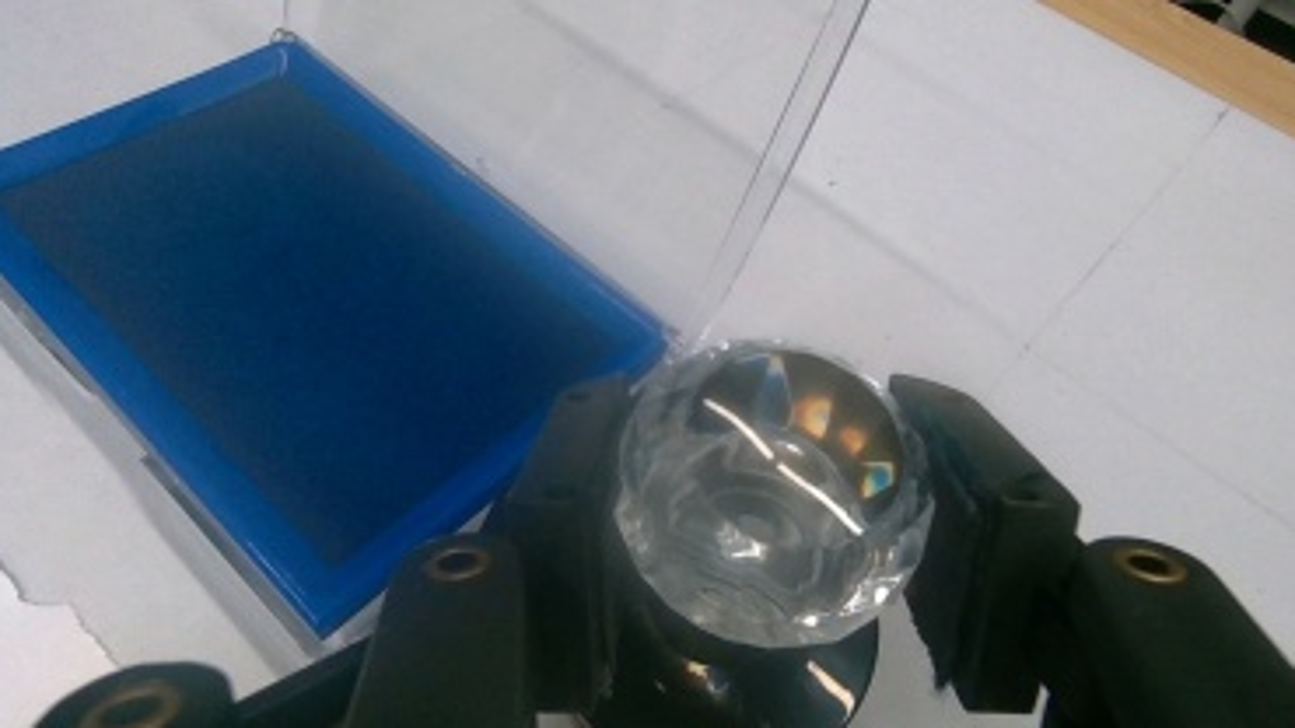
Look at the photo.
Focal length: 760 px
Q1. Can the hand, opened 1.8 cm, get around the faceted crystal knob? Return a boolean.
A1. False

